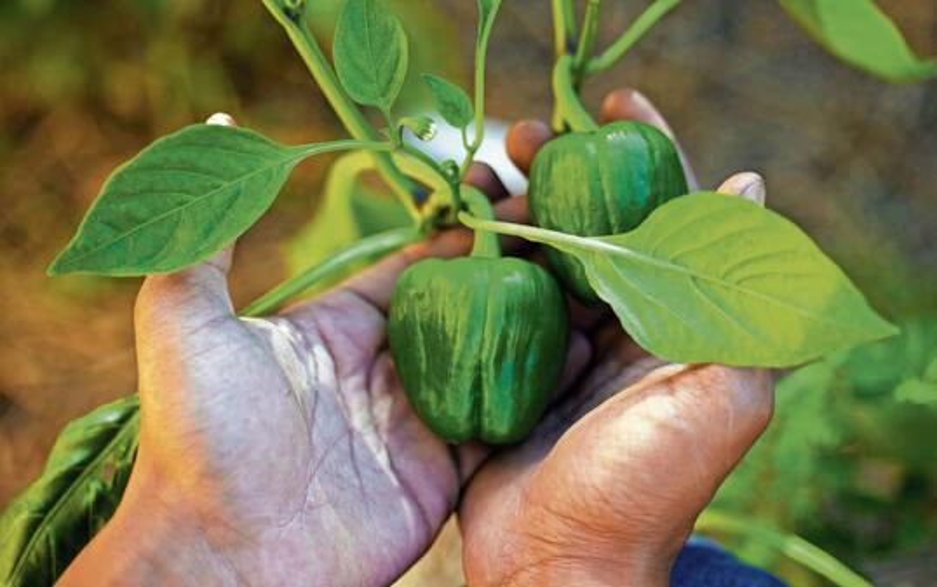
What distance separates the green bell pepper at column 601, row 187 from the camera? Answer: 0.496 m
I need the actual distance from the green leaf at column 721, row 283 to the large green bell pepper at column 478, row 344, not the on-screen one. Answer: 0.092 m
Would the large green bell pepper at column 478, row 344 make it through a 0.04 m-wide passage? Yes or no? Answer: no
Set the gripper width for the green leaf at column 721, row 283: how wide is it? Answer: 0.046 m
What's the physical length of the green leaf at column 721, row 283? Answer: 0.121 m
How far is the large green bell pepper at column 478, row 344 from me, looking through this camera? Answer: 0.492 m
